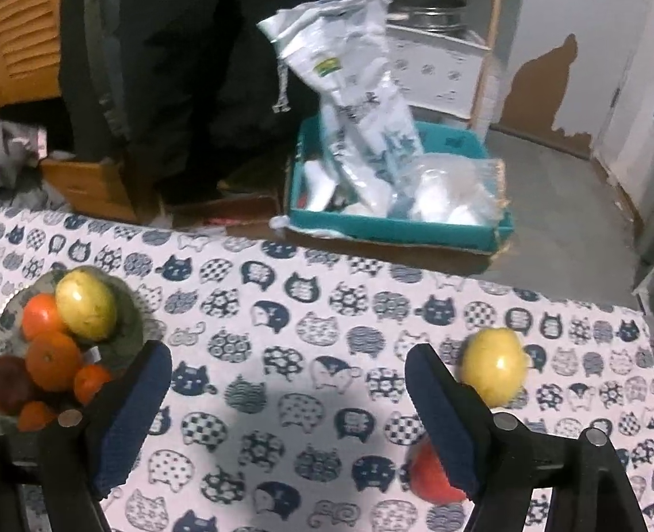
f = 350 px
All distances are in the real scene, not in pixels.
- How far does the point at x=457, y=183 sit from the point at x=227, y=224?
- Around 51.4 centimeters.
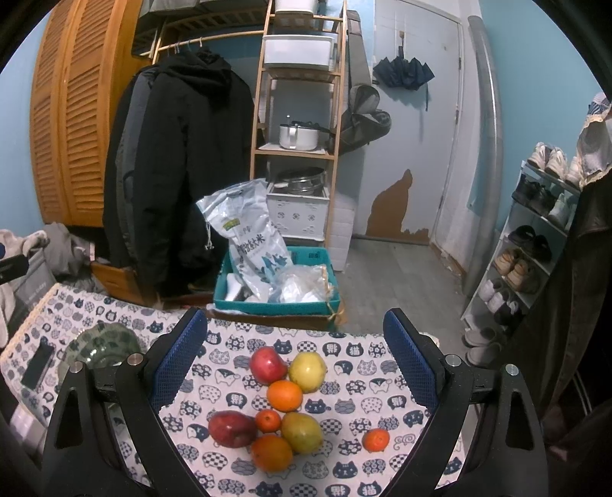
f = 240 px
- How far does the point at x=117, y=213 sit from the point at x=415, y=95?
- Around 180.3 centimeters.
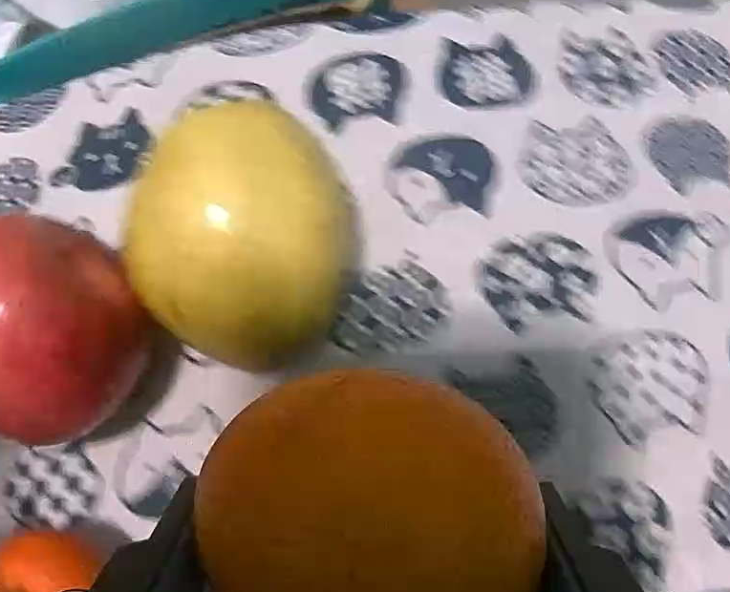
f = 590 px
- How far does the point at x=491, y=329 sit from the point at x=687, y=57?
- Around 15.7 centimeters.
